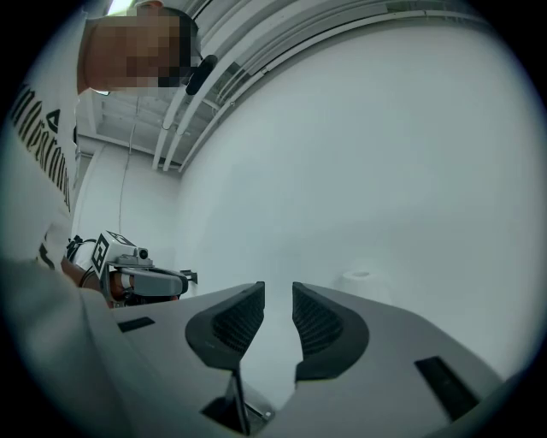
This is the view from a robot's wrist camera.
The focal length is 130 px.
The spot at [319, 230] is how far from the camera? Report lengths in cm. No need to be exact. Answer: approximately 37 cm
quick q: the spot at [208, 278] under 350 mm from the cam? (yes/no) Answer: no
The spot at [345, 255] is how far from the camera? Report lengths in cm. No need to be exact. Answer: approximately 31 cm
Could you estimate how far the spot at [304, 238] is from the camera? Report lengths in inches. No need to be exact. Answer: approximately 16 in
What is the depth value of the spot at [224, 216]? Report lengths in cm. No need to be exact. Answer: approximately 72 cm
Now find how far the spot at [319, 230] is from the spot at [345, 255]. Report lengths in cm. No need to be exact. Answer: approximately 10 cm
